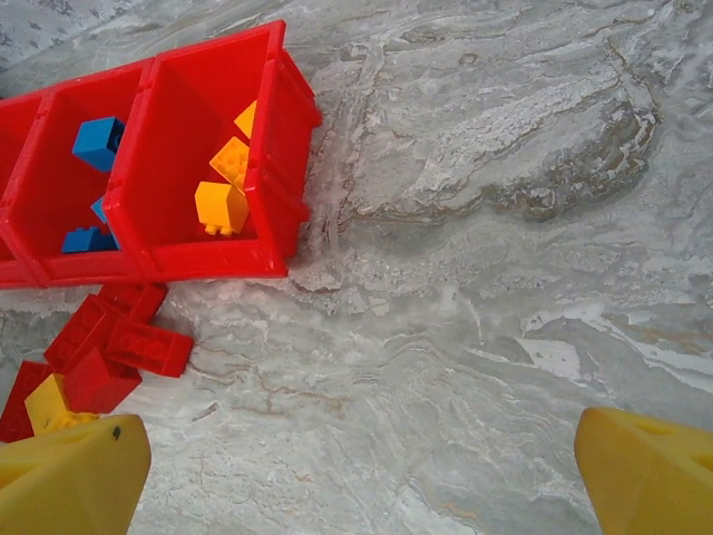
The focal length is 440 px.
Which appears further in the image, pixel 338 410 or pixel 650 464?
pixel 338 410

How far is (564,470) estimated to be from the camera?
22.7 centimetres

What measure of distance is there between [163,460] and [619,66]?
42.4 cm

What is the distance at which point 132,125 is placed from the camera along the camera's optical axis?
1.075 ft

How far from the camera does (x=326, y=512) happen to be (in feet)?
0.857

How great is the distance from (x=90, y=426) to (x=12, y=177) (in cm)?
38.0

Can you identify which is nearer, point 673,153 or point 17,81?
point 673,153

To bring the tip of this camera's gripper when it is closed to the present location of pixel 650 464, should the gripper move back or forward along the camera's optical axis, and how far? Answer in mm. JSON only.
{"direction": "back", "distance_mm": 22}

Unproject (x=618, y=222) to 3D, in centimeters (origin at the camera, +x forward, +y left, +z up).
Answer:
(26.0, -15.7, 2.8)

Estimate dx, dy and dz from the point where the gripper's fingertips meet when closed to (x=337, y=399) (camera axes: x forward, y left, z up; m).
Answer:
(0.190, 0.015, -0.050)

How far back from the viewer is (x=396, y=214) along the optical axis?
31.5cm

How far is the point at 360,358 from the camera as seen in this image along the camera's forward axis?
11.32 inches

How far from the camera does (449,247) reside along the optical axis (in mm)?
292

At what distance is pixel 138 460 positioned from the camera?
0.091 m

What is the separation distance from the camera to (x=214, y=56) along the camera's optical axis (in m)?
0.337

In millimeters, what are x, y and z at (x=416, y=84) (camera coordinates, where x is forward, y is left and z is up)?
(349, -47, 148)

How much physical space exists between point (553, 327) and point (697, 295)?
7.5 centimetres

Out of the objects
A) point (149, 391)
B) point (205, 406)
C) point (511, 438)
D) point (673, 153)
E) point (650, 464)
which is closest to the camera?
point (650, 464)

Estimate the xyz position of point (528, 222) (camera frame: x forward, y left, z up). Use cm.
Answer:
(27.9, -11.0, 2.9)

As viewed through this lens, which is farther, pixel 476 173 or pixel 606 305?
pixel 476 173

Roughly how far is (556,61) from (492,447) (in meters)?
0.268

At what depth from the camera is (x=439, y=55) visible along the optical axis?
0.351 m

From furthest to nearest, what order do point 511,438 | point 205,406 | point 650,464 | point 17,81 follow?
point 17,81 → point 205,406 → point 511,438 → point 650,464

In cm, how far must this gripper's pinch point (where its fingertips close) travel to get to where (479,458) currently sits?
17.9

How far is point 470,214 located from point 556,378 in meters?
0.116

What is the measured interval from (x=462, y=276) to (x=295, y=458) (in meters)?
0.159

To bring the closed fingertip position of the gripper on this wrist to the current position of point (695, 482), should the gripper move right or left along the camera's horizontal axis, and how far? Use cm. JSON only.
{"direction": "right", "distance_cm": 4.8}
